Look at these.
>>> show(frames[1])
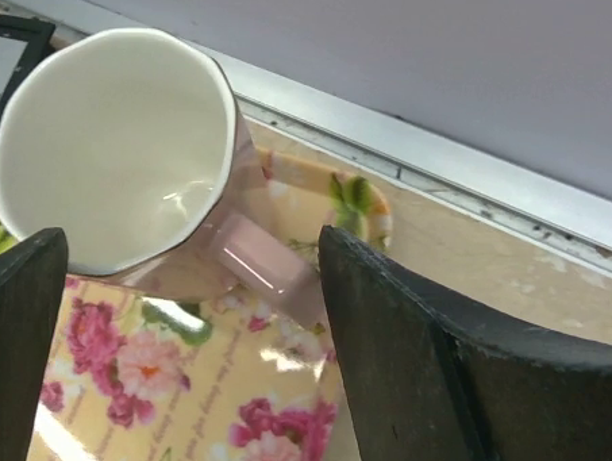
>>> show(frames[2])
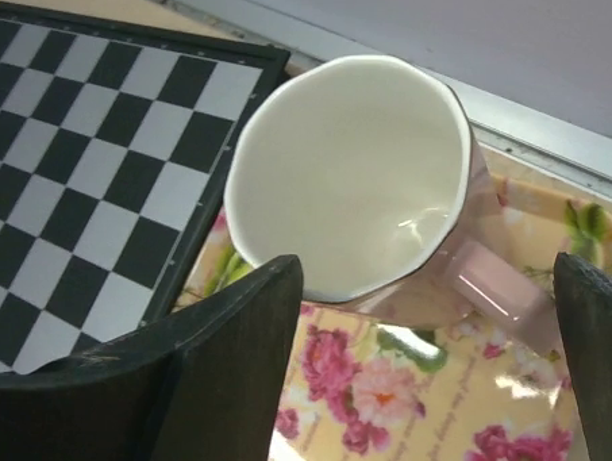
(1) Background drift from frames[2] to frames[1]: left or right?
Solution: left
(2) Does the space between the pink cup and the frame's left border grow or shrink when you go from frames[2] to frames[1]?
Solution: shrink
